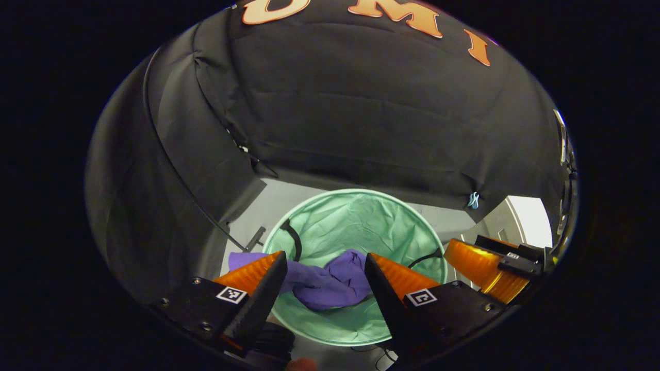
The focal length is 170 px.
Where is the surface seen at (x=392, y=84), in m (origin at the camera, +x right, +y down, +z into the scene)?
(0.212, -0.401, 0.427)

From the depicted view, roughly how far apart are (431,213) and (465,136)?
0.57m

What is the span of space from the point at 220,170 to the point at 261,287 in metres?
0.71

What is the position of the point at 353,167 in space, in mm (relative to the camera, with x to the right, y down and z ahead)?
(110, -109, 754)

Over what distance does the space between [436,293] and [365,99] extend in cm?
60.7

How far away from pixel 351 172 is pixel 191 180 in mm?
720

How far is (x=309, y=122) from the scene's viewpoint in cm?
59.9

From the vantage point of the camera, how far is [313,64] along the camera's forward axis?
400mm

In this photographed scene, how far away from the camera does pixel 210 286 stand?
0.06m

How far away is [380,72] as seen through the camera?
39.7 cm

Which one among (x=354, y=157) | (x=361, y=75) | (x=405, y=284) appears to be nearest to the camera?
(x=405, y=284)

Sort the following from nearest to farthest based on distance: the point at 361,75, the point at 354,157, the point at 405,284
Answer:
the point at 405,284
the point at 361,75
the point at 354,157

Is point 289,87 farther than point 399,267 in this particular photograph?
Yes

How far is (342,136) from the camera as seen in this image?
2.081 ft

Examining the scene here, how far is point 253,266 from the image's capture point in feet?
0.38

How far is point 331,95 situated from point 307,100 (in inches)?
3.66

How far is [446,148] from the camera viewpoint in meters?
0.58

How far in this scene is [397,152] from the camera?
65.1 cm

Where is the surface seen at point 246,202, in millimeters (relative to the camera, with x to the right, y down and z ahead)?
(-433, 85, 780)

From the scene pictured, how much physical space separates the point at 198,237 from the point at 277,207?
43.8 centimetres

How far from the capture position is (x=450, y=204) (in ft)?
2.82

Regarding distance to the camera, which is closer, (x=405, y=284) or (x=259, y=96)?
(x=405, y=284)

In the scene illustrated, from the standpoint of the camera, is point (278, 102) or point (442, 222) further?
point (442, 222)
